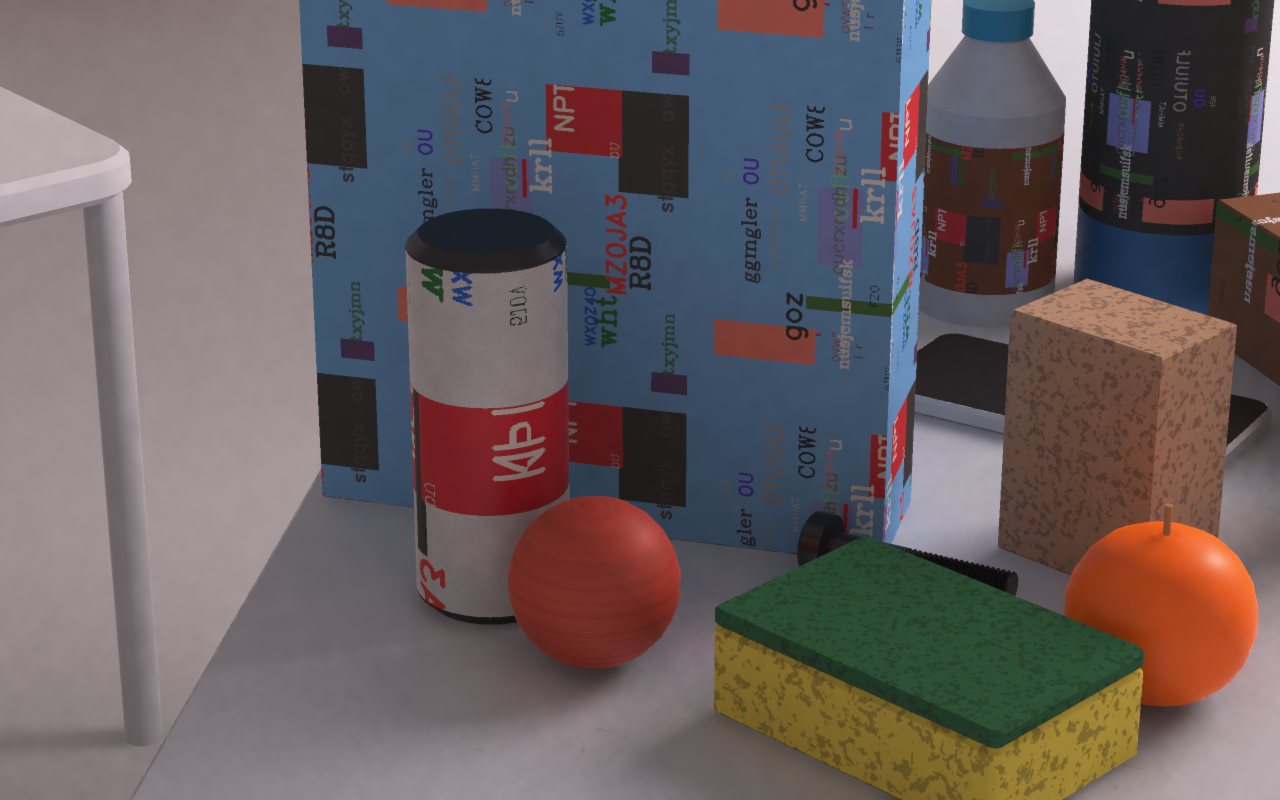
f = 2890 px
the depth at the bottle @ (x=991, y=171)?
a: 64 cm
b: 121 cm
c: 229 cm
b
I'd like to know how much farther the spot at (x=264, y=399) is than the ball @ (x=594, y=582) from where the camera is.
a: 286 cm
b: 185 cm
b
I want to know how far the can @ (x=484, y=399) is from the camera.
a: 192 cm
b: 94 cm
b
Tell me which of the spot at (x=1089, y=156) and the spot at (x=843, y=295) is more distant from the lens.
a: the spot at (x=1089, y=156)
b: the spot at (x=843, y=295)
a
What's the range from the camera to the box @ (x=1110, y=420)?
a: 98 cm
b: 27 cm
c: 64 cm
d: 42 cm
a
Checking: how far is the spot at (x=392, y=414) from my camera right now?
a: 189 cm
b: 105 cm
c: 59 cm
b
Is the spot at (x=1152, y=671) nearer to the camera than the spot at (x=1044, y=281), or the other way round?
a: the spot at (x=1044, y=281)
b: the spot at (x=1152, y=671)
b
How far back from the lens is the spot at (x=248, y=149)?
a: 652 cm
b: 1227 cm
c: 184 cm
d: 347 cm
d
